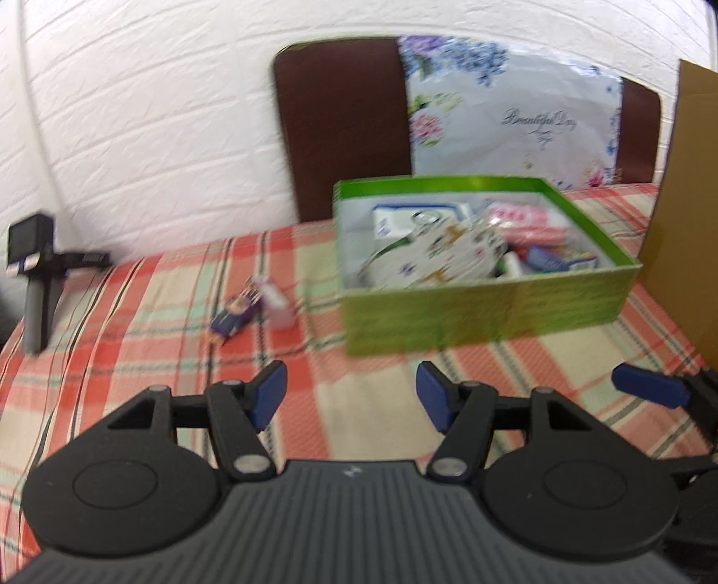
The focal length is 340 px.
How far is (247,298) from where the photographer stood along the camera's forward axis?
309 millimetres

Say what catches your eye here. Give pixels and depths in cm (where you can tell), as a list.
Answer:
- floral pouch (448, 255): 25.7 cm
- stand (33, 278)
- small pale bottle (275, 305): 29.0 cm
- pink pack (521, 216): 31.3 cm
- purple packet (233, 320): 29.4 cm
- green box (484, 314): 24.0 cm

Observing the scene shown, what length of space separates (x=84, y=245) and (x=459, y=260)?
54.1cm

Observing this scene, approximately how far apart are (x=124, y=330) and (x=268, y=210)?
0.26 m

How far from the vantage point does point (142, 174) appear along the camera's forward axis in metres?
0.38

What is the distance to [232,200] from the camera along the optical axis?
17.37 inches

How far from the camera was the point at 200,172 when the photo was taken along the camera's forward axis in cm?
40.7

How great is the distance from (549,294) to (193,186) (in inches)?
17.41

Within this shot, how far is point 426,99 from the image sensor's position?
0.38 metres

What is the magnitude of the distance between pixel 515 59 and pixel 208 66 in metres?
0.43

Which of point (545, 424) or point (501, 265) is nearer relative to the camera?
point (545, 424)

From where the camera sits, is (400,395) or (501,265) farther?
(501,265)

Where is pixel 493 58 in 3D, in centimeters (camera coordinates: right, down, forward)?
(20.3, -32.7, 35.9)

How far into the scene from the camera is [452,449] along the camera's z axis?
0.213ft

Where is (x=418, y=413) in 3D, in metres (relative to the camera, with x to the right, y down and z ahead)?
(0.048, 0.086, 0.219)

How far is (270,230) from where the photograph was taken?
0.48 metres

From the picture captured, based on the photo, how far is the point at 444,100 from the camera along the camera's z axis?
388mm
